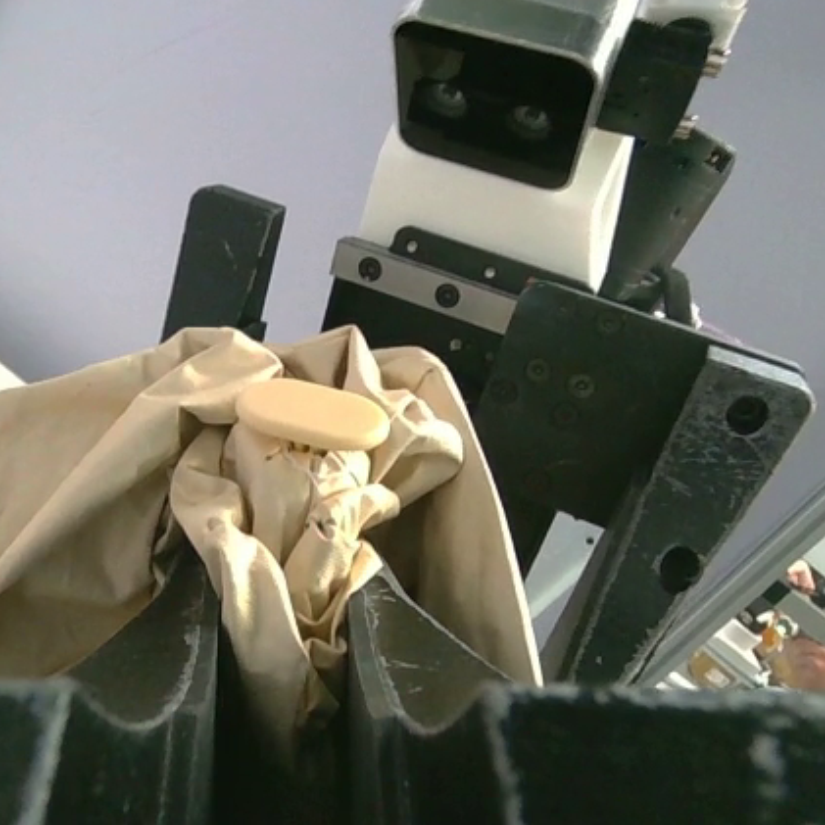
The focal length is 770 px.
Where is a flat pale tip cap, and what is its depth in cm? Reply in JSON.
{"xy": [310, 414], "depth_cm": 12.8}
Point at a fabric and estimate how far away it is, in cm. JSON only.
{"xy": [257, 573], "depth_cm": 10.9}
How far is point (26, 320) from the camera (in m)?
0.897
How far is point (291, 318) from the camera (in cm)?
82.6
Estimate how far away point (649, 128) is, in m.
0.169
